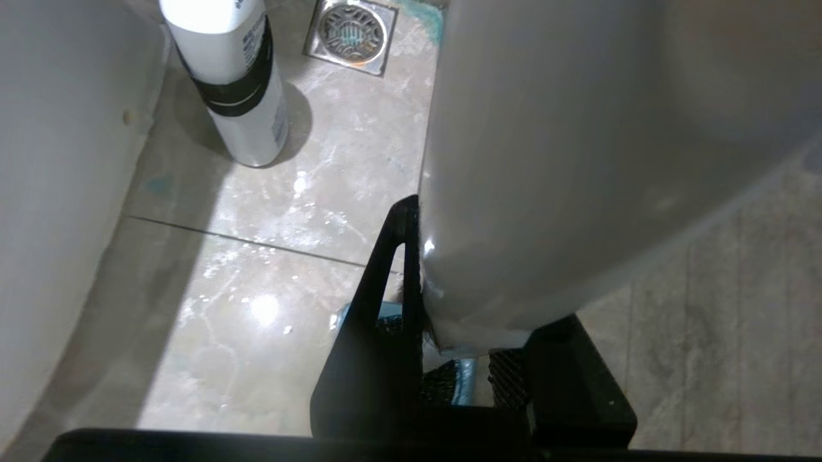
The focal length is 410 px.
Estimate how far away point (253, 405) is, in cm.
41.5
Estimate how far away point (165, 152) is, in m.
0.439
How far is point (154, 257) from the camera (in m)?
0.419
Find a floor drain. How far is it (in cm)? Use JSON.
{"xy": [349, 26], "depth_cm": 51.6}
